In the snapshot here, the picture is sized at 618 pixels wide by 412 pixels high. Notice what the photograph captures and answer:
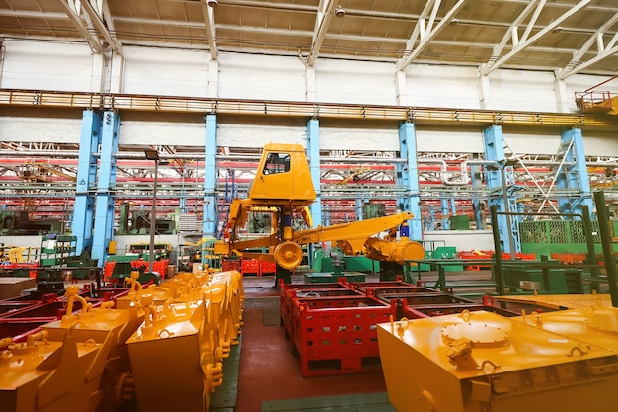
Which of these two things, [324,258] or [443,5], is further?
[443,5]

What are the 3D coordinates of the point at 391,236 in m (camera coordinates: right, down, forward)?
(2.09, 0.78, 7.31)

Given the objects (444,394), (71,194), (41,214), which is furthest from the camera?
(41,214)

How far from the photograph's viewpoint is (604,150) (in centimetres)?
1641

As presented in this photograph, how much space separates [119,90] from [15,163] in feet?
25.6

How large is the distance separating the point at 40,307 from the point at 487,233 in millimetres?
16902

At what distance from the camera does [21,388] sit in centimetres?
120

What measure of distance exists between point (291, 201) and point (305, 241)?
1.26 m

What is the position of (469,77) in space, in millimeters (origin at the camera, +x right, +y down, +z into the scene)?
(8939, -7152, 16062)

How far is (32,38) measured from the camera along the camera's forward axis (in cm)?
1327

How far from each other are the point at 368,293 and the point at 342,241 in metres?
3.61

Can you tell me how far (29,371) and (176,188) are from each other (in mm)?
12023

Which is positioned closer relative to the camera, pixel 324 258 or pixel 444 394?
pixel 444 394

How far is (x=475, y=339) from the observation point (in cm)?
162

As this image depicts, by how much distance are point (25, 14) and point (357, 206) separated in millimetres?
17680

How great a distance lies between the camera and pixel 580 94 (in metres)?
16.5

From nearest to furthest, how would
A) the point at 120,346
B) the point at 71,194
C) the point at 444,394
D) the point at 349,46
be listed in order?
the point at 444,394 < the point at 120,346 < the point at 71,194 < the point at 349,46

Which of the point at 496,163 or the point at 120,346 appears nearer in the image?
the point at 120,346

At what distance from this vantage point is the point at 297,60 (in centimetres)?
1485

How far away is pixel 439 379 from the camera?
4.59 feet

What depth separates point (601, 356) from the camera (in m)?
1.43

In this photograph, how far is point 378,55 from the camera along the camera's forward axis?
15.6 metres

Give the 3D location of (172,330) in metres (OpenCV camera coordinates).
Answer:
(-0.90, 0.82, 1.89)
